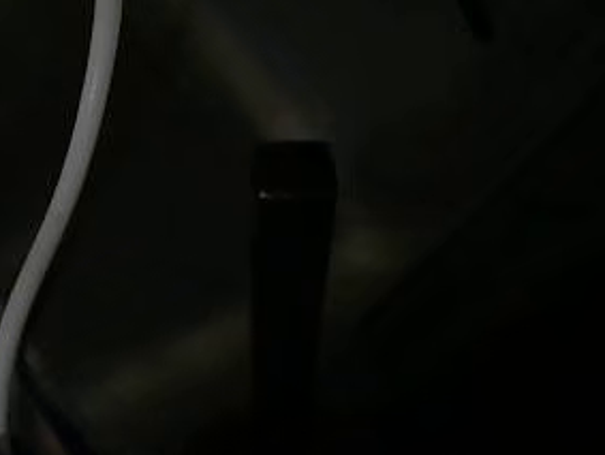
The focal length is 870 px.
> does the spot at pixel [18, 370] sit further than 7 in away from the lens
yep
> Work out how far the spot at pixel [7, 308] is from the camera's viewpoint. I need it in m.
0.324 m
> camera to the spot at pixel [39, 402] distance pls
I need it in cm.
32.8 cm
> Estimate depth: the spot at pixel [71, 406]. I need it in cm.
32.8 cm
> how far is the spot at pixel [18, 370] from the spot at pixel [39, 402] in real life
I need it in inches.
0.6 in
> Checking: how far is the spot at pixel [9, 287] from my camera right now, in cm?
34.6 cm
